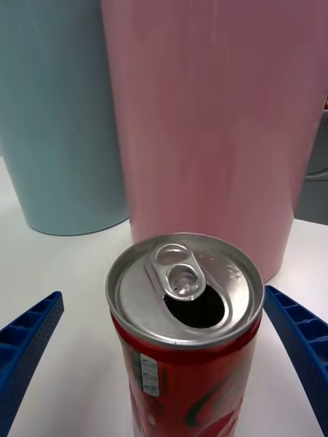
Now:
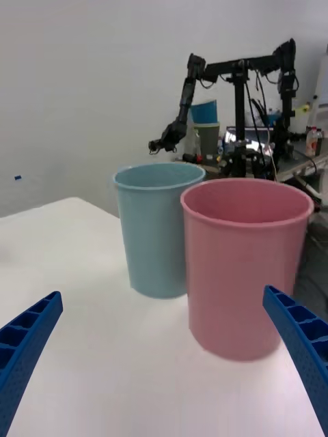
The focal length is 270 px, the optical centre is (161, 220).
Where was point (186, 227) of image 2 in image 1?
[112, 9]
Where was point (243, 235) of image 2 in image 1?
out of view
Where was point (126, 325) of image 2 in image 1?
[20, 283]
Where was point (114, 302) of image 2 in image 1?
out of view
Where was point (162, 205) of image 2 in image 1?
[56, 28]
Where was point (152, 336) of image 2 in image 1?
[74, 289]
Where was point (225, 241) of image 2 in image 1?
out of view
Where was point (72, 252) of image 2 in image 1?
out of view
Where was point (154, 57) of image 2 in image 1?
out of view
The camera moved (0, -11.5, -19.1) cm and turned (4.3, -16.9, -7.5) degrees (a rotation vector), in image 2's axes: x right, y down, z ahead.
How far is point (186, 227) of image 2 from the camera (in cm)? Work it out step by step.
Same point in image 1: (112, 9)
Lens distortion: too large to triangulate
Depth by eye ≈ 34.5 cm
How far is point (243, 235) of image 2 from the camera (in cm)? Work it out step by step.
Same point in image 1: out of view, so can't triangulate
Depth by eye ≈ 28.6 cm
